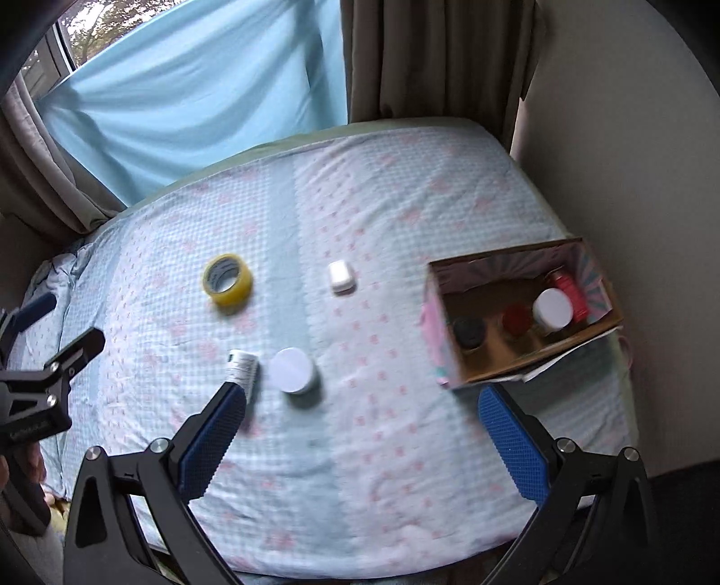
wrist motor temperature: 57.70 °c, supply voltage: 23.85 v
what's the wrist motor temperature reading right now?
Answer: 57.70 °c
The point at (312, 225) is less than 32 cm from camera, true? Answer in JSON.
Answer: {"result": false}
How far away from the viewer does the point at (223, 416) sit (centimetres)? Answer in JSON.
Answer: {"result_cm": 8.7}
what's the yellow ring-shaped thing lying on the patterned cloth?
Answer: a roll of tape
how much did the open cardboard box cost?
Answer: i can't tell what the box cost from a photo.
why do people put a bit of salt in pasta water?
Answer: it seasons the pasta while it cooks so it doesn't taste bland.
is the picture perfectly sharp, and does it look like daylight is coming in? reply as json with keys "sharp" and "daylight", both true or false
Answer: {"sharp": false, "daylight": true}
